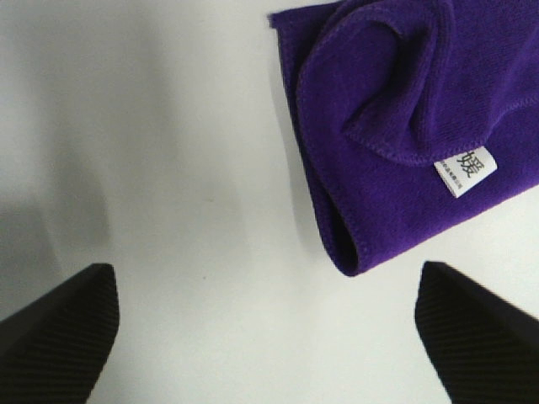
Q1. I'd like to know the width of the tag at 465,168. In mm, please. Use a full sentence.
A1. The tag at 465,168 is approximately 20 mm in width.

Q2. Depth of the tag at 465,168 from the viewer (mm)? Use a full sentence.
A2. Measured from the camera, the tag at 465,168 is 221 mm away.

